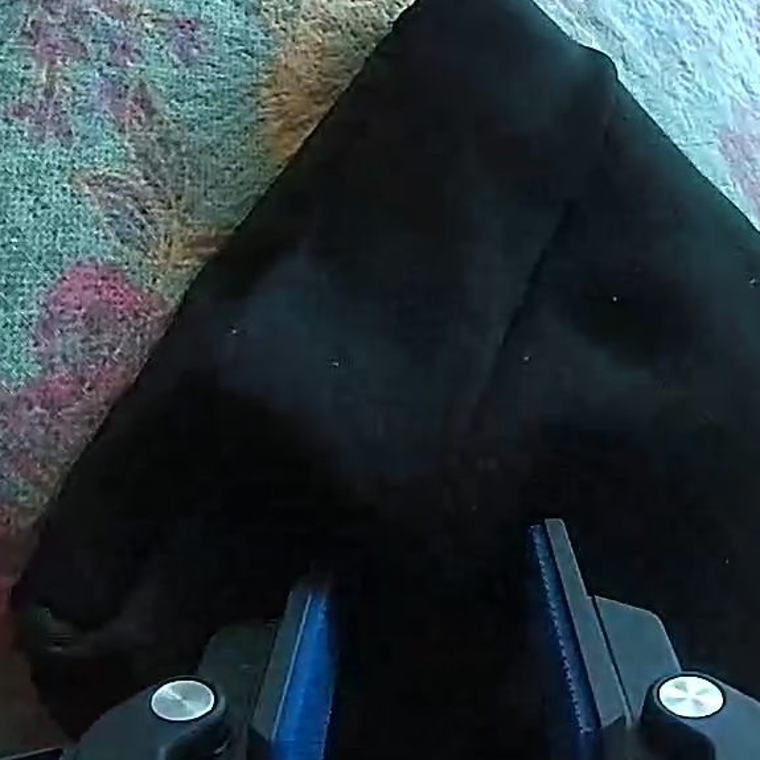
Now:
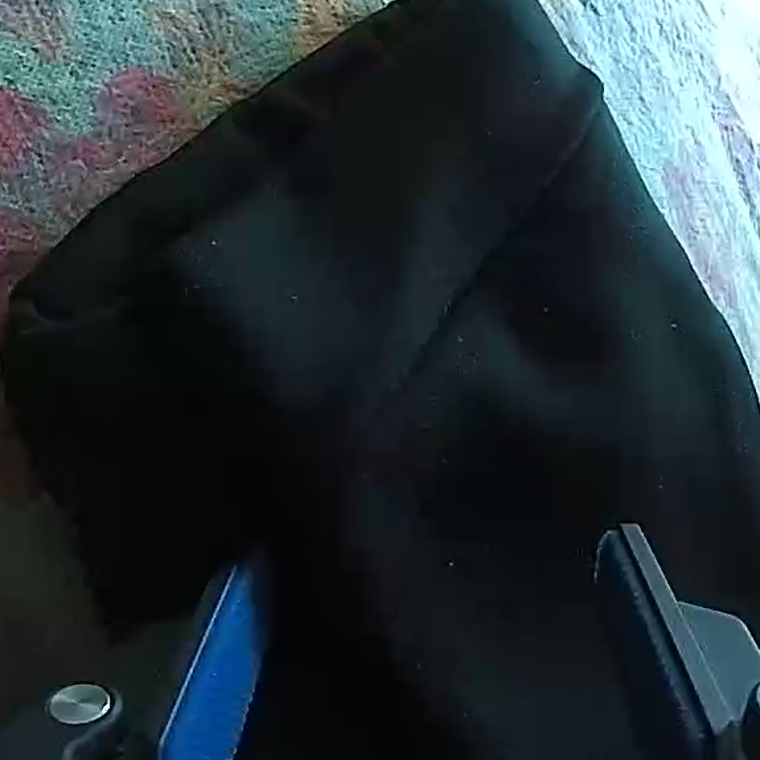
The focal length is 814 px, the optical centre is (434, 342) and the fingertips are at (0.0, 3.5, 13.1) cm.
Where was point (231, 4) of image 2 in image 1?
[179, 129]
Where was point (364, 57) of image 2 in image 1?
[350, 130]
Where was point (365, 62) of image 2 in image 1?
[353, 135]
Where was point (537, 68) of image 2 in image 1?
[545, 65]
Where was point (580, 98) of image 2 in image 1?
[597, 85]
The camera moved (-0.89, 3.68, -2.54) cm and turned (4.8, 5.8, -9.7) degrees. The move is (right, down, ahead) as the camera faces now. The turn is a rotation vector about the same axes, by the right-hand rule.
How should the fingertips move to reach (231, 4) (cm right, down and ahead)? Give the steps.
In image 1: (179, 129)
Lens distortion: too large to triangulate
Depth by eye ≈ 15.6 cm
Right of the camera ≈ -4.2 cm
Down from the camera ≈ -7.1 cm
Offset = (right, down, depth) − fingertips = (-4.2, -7.1, 15.6) − (0.0, 3.5, 13.1) = (-4.2, -10.6, 2.5) cm
Between the fingers? no
